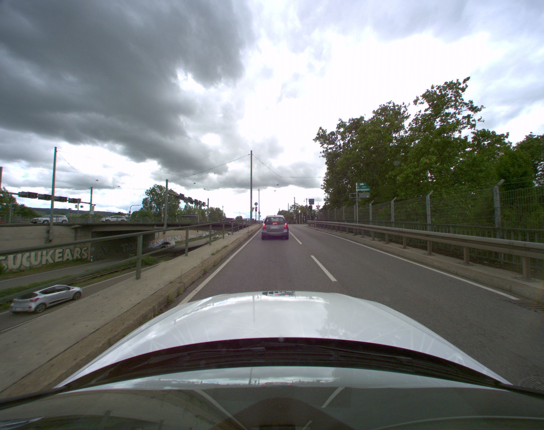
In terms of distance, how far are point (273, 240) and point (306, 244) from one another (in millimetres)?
2414

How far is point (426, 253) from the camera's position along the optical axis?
6.98m

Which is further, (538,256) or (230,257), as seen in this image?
(230,257)

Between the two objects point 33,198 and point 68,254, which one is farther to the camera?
point 33,198

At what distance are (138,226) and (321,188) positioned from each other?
33.8m

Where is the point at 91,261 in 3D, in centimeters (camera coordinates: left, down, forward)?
(3209, 814, 3539)

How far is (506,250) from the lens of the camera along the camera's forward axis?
14.9ft

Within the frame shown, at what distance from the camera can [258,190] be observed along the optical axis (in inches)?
2645

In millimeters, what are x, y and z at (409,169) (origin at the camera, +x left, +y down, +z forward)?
(-8196, -2674, 12446)

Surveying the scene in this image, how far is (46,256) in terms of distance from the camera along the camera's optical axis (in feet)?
100

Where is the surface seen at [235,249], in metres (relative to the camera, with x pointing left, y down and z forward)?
(1.80, 1.58, 9.16)

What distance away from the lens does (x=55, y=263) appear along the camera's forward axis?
31.2 metres

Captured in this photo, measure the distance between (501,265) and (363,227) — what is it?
270 inches

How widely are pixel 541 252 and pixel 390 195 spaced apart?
12.6 meters

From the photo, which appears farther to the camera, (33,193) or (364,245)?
(33,193)

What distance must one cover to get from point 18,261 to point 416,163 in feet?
153

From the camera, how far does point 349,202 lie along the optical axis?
1995cm

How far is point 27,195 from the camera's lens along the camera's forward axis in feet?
139

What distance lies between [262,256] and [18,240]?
39.3 m

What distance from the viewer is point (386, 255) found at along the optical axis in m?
7.41

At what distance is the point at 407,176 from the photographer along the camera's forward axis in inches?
500

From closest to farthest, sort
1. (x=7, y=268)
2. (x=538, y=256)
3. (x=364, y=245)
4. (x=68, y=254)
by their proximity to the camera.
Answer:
1. (x=538, y=256)
2. (x=364, y=245)
3. (x=7, y=268)
4. (x=68, y=254)

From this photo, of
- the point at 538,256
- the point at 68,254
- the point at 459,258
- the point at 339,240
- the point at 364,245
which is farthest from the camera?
the point at 68,254
